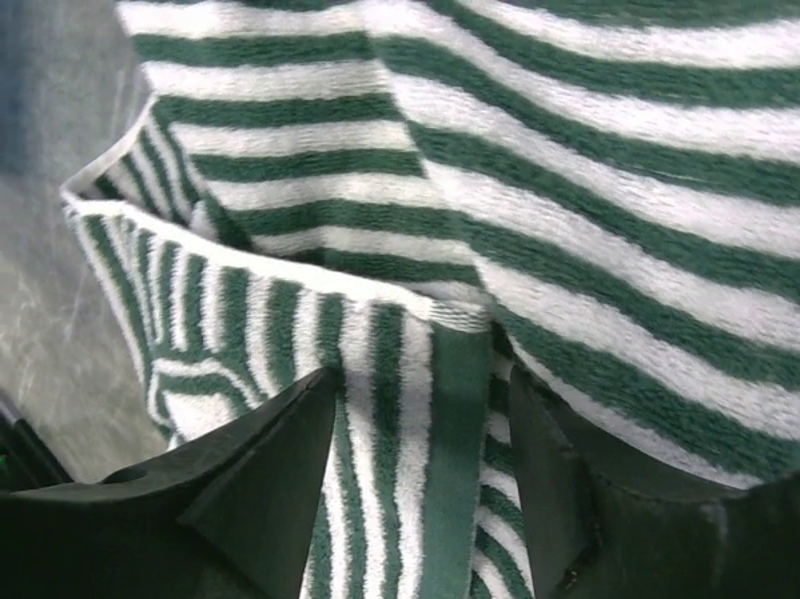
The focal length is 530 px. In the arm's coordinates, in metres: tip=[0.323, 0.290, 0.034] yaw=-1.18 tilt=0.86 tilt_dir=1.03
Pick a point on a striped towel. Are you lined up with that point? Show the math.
Striped towel: at (410, 196)
Where the gripper would land if it went straight down: (419, 383)
Gap right in the image ≈ -0.012 m
Gap up in the image ≈ 0.052 m
Image right, in the arm's axes = (cos(yaw), sin(yaw)) = (cos(-1.18), sin(-1.18)) = (0.381, -0.925)
Image up, in the arm's axes = (-sin(yaw), cos(yaw)) = (0.925, 0.381)
Move = gap right × image right + gap up × image up = -0.012 × (0.381, -0.925) + 0.052 × (0.925, 0.381) = (0.044, 0.031) m
New position = tip + move = (0.323, 0.290) + (0.044, 0.031) = (0.367, 0.321) m
Length of the move = √(0.044² + 0.031²) = 0.054 m
Lined up (within 0.02 m)? 0.054 ≥ 0.02, so no
